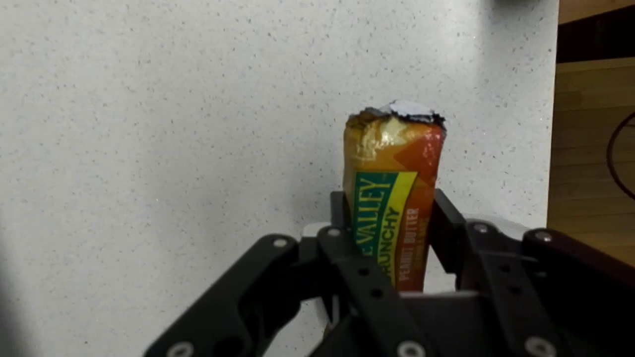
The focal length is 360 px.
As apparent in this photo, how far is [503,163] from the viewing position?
0.326m

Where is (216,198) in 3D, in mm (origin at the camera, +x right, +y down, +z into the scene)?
(-104, 23, 358)

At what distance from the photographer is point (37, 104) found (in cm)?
34.7

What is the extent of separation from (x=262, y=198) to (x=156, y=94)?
13.8 cm

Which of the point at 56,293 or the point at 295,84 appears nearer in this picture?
the point at 295,84

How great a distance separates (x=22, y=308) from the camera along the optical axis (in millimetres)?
410

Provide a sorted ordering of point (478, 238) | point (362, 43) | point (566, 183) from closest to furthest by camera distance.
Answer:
point (478, 238)
point (362, 43)
point (566, 183)

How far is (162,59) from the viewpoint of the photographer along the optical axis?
0.327 metres

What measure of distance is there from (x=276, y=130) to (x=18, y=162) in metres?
0.266

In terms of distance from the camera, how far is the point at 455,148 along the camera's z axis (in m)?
0.326

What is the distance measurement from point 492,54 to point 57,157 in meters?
0.418

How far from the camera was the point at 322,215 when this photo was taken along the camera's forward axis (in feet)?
1.161

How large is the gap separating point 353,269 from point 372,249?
0.052 m

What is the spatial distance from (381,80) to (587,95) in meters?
1.110

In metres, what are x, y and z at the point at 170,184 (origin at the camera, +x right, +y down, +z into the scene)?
(-0.149, 0.010, 0.358)

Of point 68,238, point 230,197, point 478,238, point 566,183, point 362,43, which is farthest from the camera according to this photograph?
point 566,183

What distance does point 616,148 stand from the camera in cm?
108.8

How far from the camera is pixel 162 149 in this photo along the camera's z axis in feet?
1.144

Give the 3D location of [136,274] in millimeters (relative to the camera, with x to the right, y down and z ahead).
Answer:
(-197, 107, 387)

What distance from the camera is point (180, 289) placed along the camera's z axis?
0.388 m

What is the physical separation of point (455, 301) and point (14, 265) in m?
0.482

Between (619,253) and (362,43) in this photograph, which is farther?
(619,253)

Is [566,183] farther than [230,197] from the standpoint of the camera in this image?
Yes
